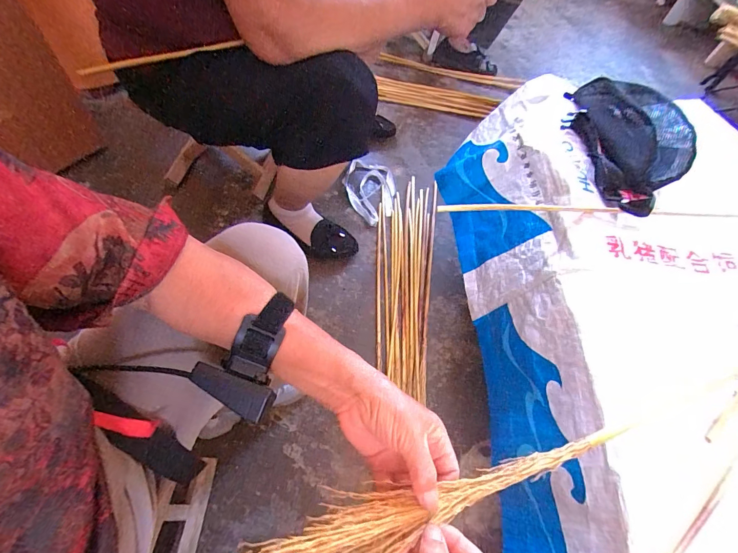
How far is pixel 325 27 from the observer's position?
462mm

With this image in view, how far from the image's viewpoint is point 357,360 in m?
0.307

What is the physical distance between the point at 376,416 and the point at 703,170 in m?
0.705

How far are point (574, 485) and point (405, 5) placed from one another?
67.1 centimetres

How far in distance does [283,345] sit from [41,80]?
2.969 ft

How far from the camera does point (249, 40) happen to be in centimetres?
47.1

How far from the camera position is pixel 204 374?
0.302 metres

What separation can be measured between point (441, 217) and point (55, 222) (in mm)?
839

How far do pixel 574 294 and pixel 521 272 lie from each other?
0.342ft

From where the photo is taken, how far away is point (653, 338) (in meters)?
0.472

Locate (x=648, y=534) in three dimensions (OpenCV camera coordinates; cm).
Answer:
(27.8, 25.7, 35.8)

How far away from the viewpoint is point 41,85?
760 millimetres

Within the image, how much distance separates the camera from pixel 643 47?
4.494 ft

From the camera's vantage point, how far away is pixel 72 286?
0.762 feet

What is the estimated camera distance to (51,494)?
8.58 inches

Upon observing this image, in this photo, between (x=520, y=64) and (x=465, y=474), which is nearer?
(x=465, y=474)

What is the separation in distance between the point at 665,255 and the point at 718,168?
228 mm

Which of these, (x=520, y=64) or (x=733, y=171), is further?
(x=520, y=64)

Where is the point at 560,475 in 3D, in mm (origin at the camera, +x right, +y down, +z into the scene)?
(235, 245, 441)

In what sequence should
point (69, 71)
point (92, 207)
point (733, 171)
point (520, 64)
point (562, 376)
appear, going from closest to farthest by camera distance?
point (92, 207), point (562, 376), point (733, 171), point (69, 71), point (520, 64)

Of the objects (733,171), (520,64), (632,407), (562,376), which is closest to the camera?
(632,407)

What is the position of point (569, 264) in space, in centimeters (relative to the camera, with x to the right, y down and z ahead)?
(29.6, -1.8, 53.2)

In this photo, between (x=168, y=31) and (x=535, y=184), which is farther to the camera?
(x=535, y=184)
